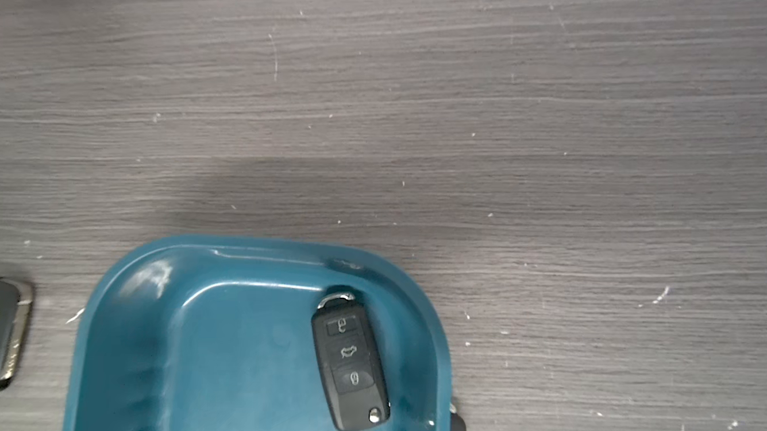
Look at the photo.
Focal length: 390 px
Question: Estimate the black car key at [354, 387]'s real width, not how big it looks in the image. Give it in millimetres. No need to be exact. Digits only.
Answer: 31

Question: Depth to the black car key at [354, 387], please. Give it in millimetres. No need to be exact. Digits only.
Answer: 202

